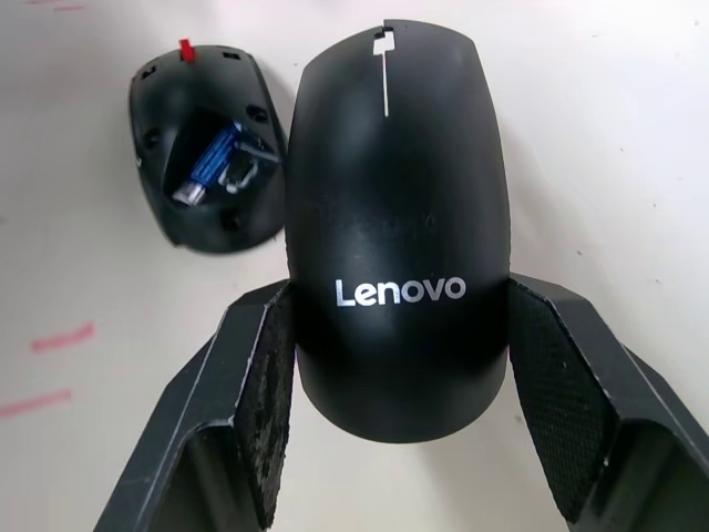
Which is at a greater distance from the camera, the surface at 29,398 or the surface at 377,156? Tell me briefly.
The farther one is the surface at 29,398.
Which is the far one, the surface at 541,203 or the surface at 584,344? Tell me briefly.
That would be the surface at 541,203.
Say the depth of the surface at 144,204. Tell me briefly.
That's 19.1 centimetres.
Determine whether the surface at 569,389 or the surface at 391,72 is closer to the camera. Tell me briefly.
I'd say the surface at 569,389.
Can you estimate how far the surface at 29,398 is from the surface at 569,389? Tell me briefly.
About 16.3 centimetres apart.
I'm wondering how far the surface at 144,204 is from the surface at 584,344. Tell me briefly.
About 18.4 centimetres.
